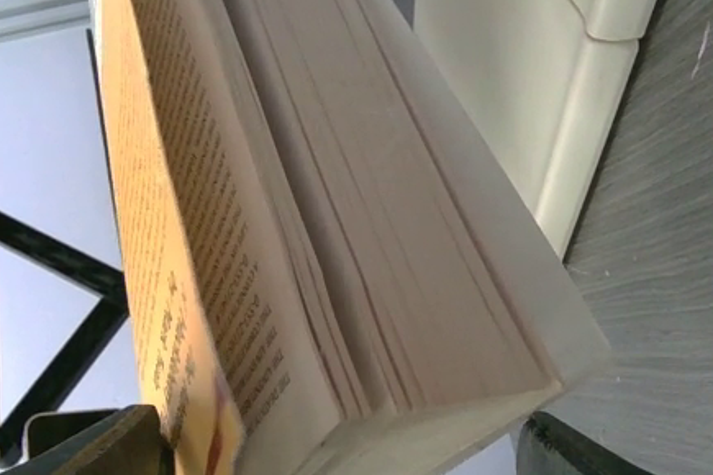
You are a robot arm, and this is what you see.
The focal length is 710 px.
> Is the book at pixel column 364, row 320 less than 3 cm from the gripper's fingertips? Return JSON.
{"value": false}
